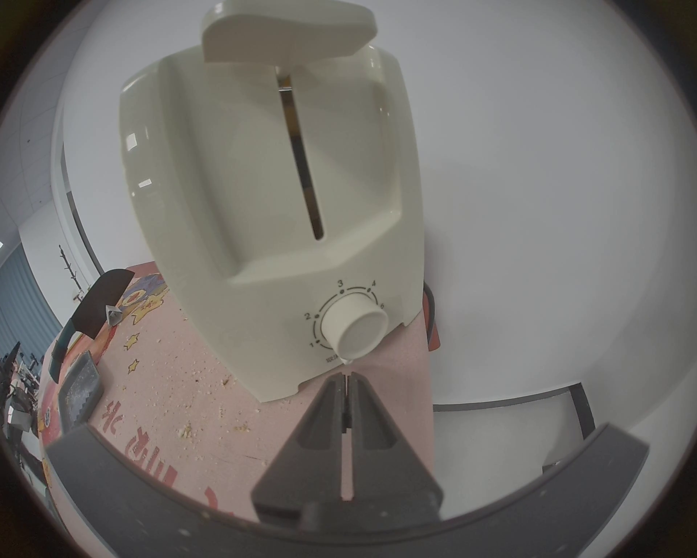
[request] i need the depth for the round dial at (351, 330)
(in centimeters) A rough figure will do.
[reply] 8 cm
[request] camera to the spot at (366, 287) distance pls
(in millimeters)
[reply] 87 mm
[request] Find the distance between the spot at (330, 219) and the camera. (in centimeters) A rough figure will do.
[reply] 7 cm
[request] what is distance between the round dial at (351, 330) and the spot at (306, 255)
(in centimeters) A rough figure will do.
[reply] 4 cm
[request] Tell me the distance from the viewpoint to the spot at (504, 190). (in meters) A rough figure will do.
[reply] 0.20 m
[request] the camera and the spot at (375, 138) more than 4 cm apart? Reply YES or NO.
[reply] YES
